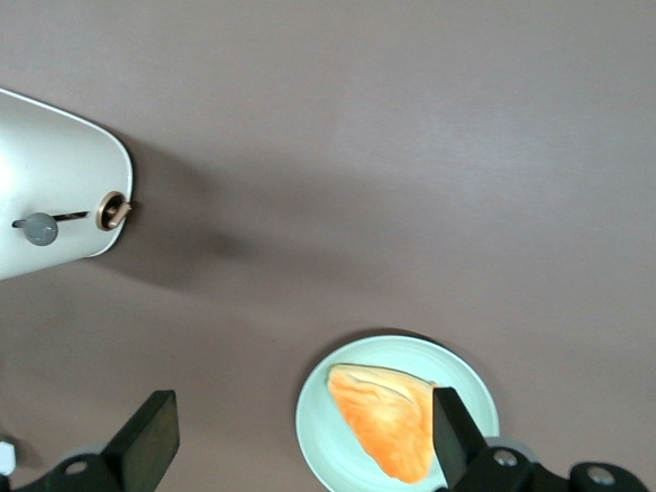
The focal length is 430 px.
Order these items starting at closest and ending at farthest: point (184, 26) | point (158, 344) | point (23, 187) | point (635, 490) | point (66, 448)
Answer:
point (635, 490)
point (23, 187)
point (184, 26)
point (158, 344)
point (66, 448)

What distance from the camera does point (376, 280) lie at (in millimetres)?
431

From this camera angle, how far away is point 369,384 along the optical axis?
423mm

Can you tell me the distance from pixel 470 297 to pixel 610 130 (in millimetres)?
196

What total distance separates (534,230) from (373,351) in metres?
0.193

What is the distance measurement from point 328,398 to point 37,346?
13.34 inches

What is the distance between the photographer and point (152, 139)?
43.7 centimetres

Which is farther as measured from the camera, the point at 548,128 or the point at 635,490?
the point at 548,128

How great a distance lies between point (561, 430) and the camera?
432 mm

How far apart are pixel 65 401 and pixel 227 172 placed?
1.096 ft

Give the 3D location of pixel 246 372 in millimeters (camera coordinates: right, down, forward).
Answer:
(-87, 136, 468)

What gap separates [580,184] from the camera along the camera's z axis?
39.0 centimetres

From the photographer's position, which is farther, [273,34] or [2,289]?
[2,289]

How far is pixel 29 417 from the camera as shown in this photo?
51.7 cm

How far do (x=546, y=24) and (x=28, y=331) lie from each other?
2.041ft

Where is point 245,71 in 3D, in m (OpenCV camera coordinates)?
(-0.079, -0.168, 0.413)

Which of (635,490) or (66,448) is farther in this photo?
(66,448)

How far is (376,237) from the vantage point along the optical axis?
16.68 inches

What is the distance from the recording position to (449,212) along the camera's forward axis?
0.410 meters

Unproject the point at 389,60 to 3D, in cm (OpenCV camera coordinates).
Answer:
(5.6, -17.2, 39.4)

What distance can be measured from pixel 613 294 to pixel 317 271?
285mm

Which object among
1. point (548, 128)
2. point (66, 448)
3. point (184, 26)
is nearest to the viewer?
point (548, 128)

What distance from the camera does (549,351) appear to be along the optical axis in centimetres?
42.0
